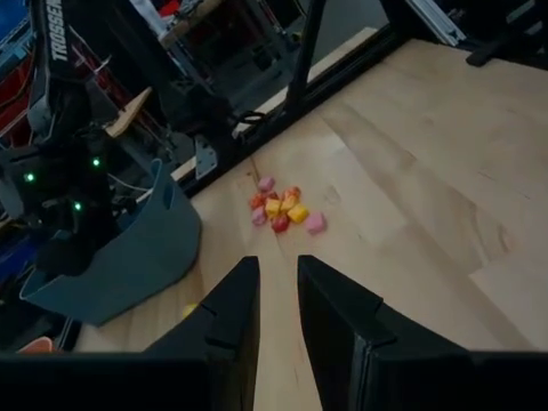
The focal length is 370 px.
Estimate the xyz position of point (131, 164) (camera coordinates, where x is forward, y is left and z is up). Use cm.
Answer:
(298.2, 118.5, 33.7)

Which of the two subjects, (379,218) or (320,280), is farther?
(379,218)

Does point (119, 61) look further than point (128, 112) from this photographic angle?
Yes

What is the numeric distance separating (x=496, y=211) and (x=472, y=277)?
6.7 centimetres

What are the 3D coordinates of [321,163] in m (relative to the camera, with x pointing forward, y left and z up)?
(0.529, -0.065, 0.058)

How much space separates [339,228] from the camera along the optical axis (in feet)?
1.366

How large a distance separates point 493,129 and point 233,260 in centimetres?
32.6

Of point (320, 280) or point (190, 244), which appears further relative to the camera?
point (190, 244)

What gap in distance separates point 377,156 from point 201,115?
0.304 metres

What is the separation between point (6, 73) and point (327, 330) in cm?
393.7

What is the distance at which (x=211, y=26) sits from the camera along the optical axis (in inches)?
122.04

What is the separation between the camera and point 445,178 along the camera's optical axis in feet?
1.253

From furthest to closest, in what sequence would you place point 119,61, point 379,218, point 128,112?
point 119,61 > point 128,112 > point 379,218

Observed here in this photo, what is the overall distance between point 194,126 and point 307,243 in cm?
31.9

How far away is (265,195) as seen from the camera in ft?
1.776

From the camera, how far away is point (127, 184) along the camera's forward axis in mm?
3035

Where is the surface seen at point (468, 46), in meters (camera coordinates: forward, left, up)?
(0.519, -0.260, 0.214)

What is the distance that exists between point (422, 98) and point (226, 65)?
2.967m

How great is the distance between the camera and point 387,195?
41.1 centimetres

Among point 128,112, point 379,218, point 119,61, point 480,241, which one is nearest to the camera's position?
point 480,241

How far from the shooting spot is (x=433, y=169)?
0.401m

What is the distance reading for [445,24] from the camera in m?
0.548

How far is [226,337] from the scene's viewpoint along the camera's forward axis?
0.198 feet
